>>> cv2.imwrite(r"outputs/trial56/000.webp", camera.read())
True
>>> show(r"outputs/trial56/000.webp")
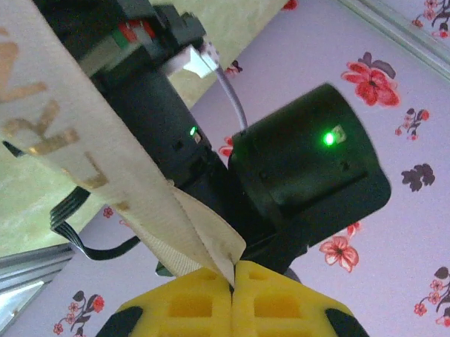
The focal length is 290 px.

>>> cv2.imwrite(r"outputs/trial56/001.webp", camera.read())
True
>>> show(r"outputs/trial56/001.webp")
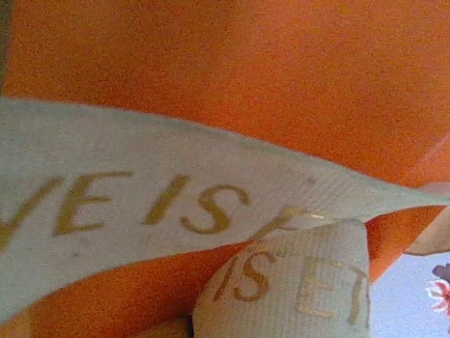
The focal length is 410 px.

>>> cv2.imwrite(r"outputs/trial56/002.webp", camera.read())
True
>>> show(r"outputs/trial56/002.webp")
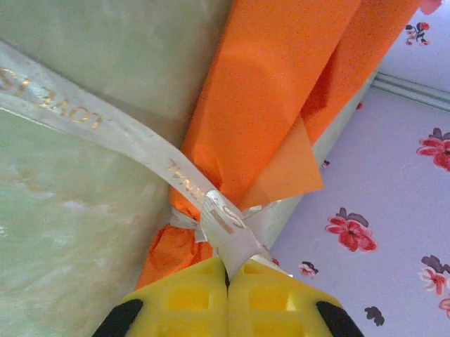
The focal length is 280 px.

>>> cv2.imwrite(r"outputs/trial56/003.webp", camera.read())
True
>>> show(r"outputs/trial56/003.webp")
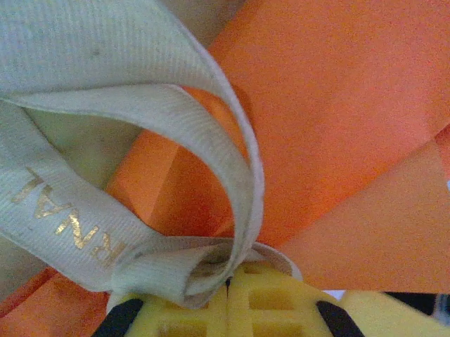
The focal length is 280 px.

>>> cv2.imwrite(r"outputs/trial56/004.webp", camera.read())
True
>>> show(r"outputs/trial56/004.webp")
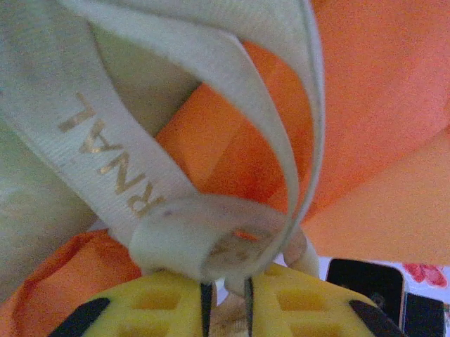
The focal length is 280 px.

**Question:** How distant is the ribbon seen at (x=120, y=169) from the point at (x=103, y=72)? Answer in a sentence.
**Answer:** Measured in 3D, the distance from the point at (x=103, y=72) to the ribbon seen at (x=120, y=169) is 26 mm.

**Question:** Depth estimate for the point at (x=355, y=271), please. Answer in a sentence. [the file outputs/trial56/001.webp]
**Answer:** From the lens, the point at (x=355, y=271) is about 82 mm away.

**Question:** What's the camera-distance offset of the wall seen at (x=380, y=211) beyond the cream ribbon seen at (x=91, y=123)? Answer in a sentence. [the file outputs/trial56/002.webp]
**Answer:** Along the optical axis, the wall seen at (x=380, y=211) is offset behind the cream ribbon seen at (x=91, y=123) by 492 mm.

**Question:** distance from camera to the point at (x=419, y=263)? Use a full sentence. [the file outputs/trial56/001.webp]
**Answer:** The distance between the camera and the point at (x=419, y=263) comes out to 615 mm.

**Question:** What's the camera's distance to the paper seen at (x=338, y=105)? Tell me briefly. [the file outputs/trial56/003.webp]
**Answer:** The depth of the paper seen at (x=338, y=105) is 72 mm.

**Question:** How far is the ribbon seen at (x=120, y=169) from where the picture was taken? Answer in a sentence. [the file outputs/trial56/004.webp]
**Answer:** The camera sees the ribbon seen at (x=120, y=169) at a depth of 75 mm.

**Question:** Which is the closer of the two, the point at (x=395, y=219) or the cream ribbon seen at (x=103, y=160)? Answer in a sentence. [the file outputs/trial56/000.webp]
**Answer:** Comparing the point at (x=395, y=219) with the cream ribbon seen at (x=103, y=160), the nearer to the camera is the cream ribbon seen at (x=103, y=160).

